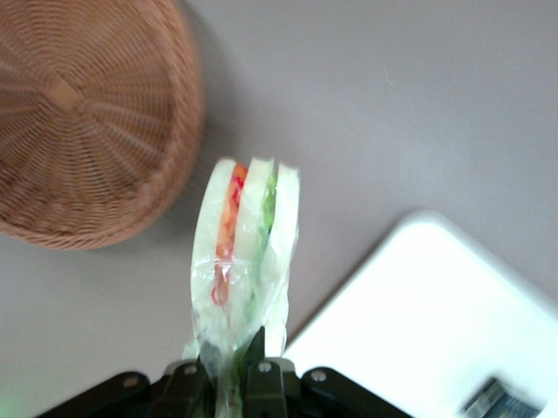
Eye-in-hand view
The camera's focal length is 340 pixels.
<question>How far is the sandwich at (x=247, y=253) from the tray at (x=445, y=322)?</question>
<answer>13.4 inches</answer>
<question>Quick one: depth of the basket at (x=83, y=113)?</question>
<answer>13.4 inches</answer>
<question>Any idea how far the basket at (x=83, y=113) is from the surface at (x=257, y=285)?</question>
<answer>12.2 inches</answer>
